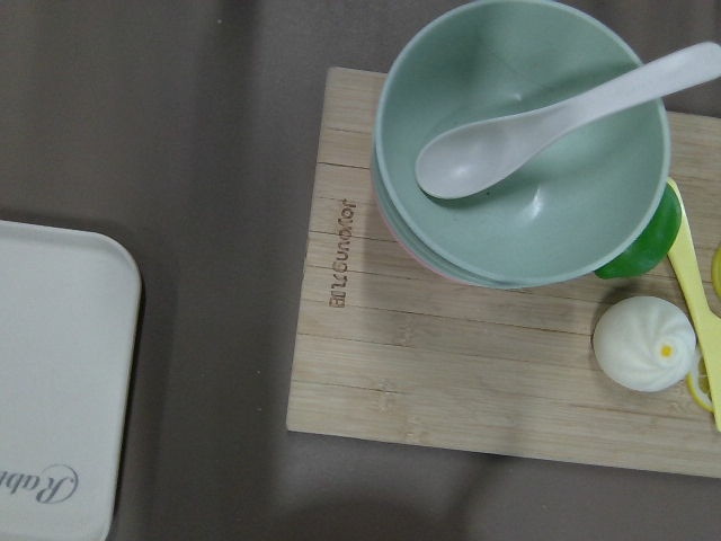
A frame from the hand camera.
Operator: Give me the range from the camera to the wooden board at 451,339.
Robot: Roughly 34.0 centimetres.
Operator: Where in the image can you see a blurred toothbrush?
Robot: I don't see the blurred toothbrush anywhere in the frame.
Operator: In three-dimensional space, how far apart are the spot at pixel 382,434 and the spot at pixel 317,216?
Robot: ~14.8 centimetres
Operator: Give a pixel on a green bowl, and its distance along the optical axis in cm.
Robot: 554,180, 27.6 centimetres
